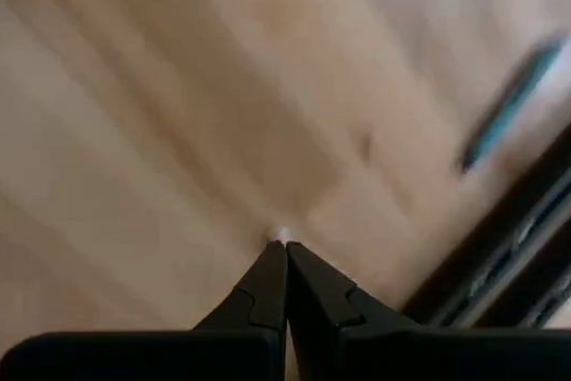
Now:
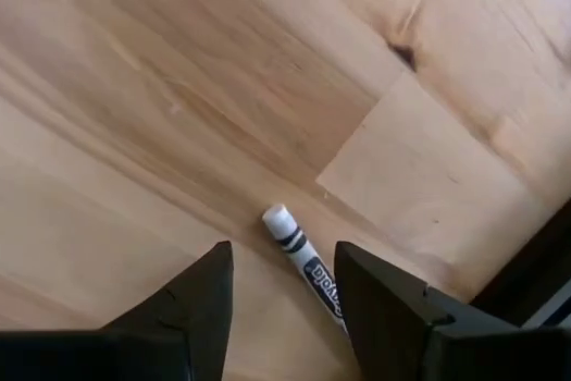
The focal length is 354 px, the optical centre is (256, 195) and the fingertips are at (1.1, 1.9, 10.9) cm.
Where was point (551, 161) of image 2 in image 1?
[444, 223]
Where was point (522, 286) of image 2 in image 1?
[425, 304]
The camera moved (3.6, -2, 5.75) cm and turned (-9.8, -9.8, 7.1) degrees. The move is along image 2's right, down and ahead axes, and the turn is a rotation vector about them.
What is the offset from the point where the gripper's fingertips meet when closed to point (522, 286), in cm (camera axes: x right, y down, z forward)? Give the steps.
Same point in image 1: (425, 304)
Lens distortion: small
With the camera's turn undone = (425, 304) rotated by (9.8, 9.8, -7.1) degrees = (509, 222)
Parallax in y = 222 − 286 = -64 px
Pixels from centre = 222 − 195 = 27 px
Depth = (focal length × move down − pixels from centre × move ahead) ÷ parallax = (354 × (-2) − 27 × 5.75) ÷ (-64) = (-708 − 155.25) ÷ (-64) = -863.25 ÷ (-64) = 13.5 cm
Right of the camera ≈ 10.3 cm
Down from the camera ≈ 3.5 cm
From the fingertips = (right, down, depth) − fingertips = (10.3, 3.5, 13.5) − (1.1, 1.9, 10.9) = (9.2, 1.6, 2.6) cm
Between the fingers? no
